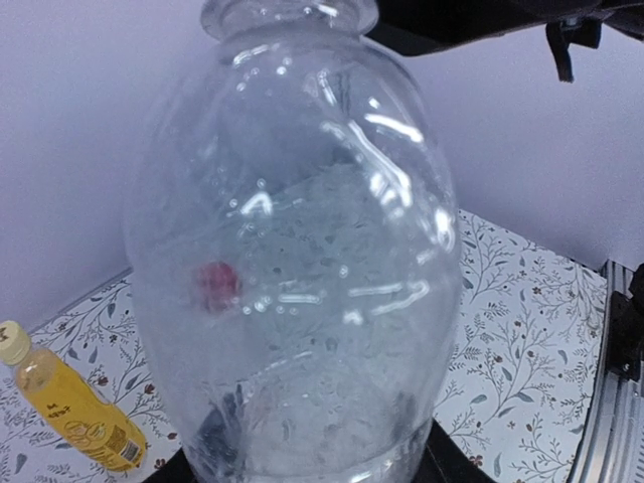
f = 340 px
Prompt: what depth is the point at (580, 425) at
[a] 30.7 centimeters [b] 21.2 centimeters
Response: [a] 30.7 centimeters

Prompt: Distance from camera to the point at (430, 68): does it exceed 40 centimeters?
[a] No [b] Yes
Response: [b] Yes

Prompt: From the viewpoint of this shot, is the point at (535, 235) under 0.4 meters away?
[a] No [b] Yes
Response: [a] No

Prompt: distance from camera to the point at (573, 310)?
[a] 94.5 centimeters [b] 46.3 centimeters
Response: [b] 46.3 centimeters

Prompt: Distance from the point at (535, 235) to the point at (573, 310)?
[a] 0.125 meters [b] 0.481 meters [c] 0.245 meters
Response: [c] 0.245 meters

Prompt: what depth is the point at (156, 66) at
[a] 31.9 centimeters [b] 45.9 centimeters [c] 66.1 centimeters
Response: [b] 45.9 centimeters

